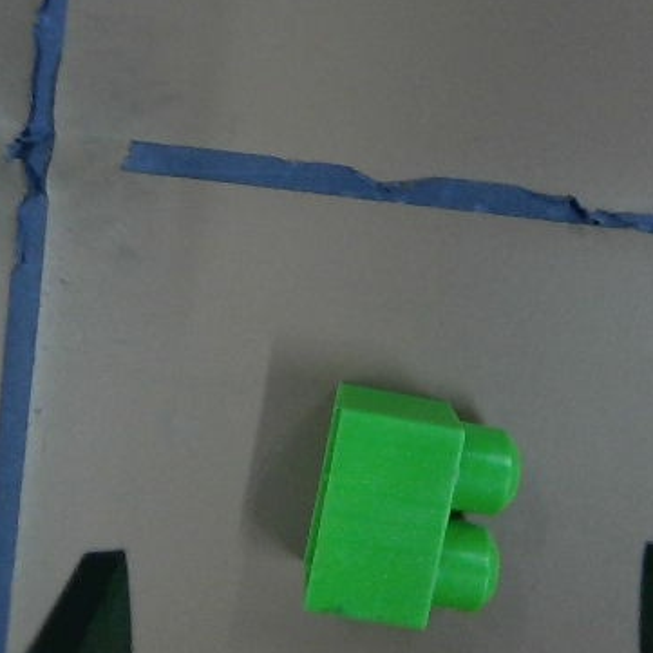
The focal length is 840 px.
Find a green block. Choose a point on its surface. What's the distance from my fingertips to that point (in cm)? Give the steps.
Where the fingertips would meet: pixel (380, 567), depth ≈ 16.0 cm
Green block: pixel (393, 554), depth ≈ 24.8 cm
Forward = object depth − fingertip depth = 24.8 − 16.0 = 8.8 cm
Right of the fingertips ≈ 1.0 cm
Down from the fingertips ≈ 2.8 cm
Distance = √(forward² + right² + down²) = √(8.8² + 1.0² + 2.8²) = 9.3 cm
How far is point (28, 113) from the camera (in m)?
0.268
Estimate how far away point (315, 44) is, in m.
0.264
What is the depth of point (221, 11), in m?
0.264
